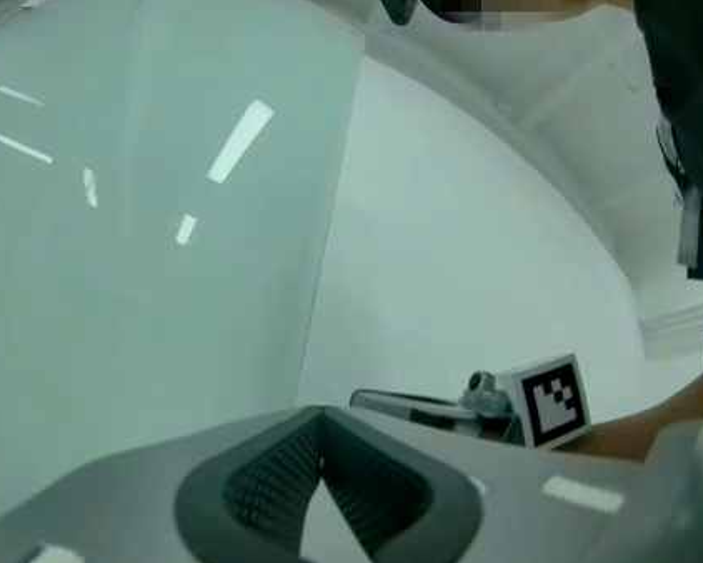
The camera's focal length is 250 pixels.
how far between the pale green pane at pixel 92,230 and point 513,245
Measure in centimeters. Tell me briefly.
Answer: The distance from the pale green pane at pixel 92,230 to point 513,245 is 111.0 cm.
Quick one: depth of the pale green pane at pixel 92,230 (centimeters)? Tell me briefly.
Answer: In camera coordinates, the pale green pane at pixel 92,230 has a depth of 33.0 cm.
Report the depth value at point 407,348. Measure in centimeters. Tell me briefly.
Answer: The camera sees point 407,348 at a depth of 49.8 cm.
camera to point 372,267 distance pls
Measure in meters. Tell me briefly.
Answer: Point 372,267 is at a depth of 0.518 m.
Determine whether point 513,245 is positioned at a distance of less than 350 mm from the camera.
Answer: no
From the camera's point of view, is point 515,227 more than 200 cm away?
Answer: no
